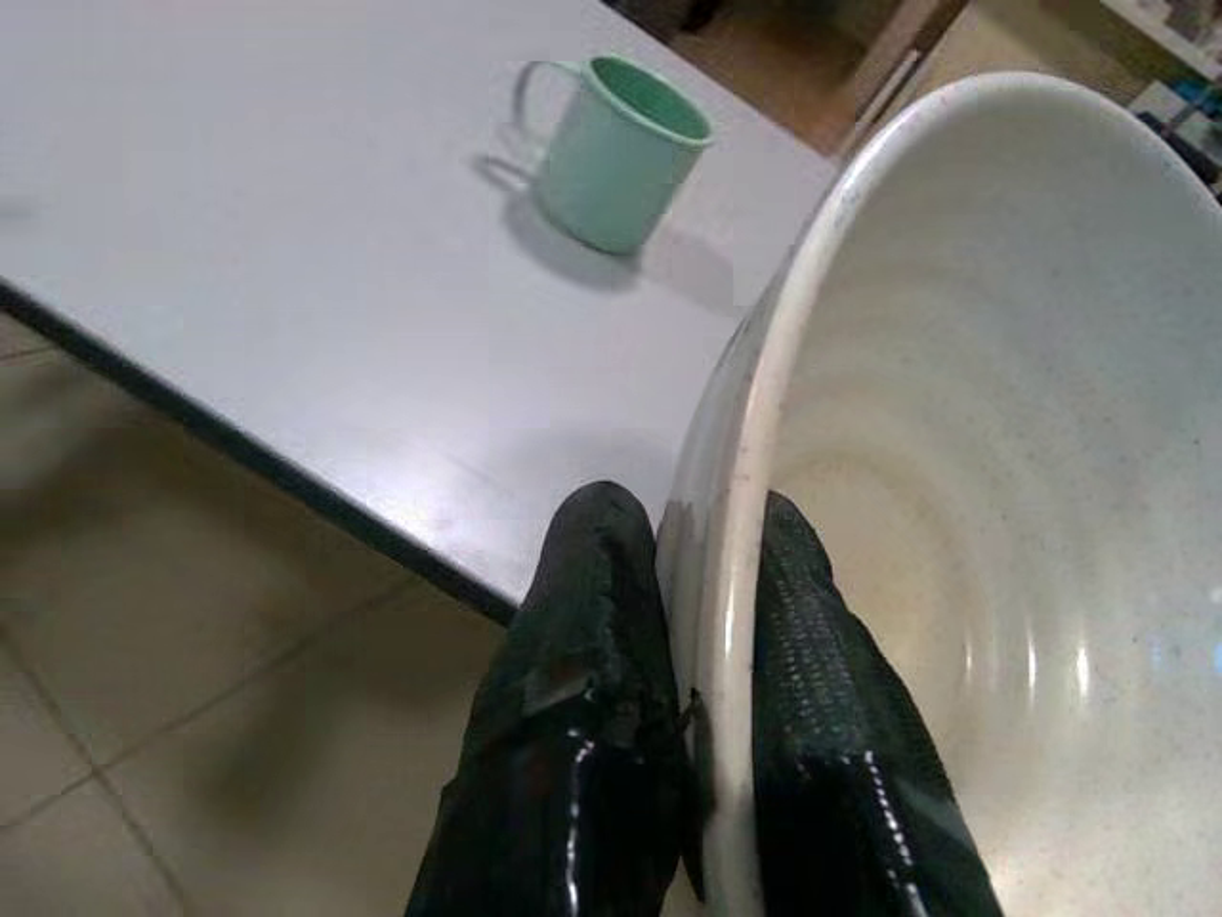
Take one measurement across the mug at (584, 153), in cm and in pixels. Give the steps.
Actual size ≈ 10.0 cm
Endpoints: (546, 213), (640, 70)
Size in the image = √((640 − 546)² + (213 − 70)²) = 171 px
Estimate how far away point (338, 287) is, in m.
0.320
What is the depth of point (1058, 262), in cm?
13.4
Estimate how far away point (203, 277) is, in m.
0.288
